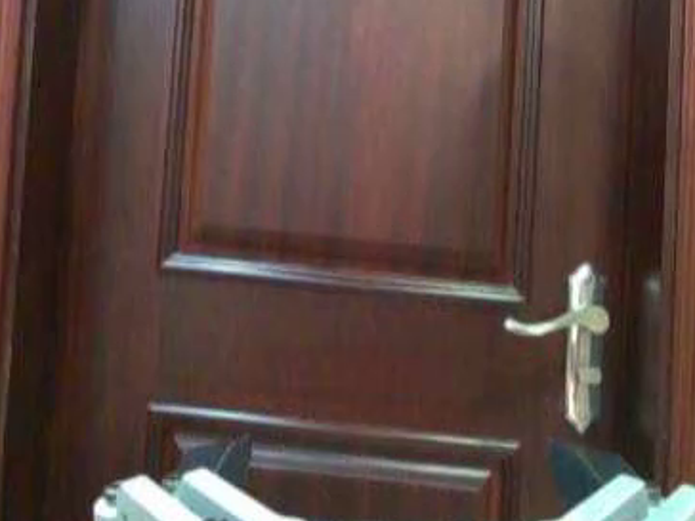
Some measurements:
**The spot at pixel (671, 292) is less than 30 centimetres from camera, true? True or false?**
false

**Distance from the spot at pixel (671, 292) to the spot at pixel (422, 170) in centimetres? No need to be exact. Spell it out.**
twenty-nine centimetres

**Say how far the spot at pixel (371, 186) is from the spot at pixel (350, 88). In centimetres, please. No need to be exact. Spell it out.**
nine centimetres

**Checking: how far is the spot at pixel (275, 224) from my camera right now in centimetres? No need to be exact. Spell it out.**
seventy-five centimetres

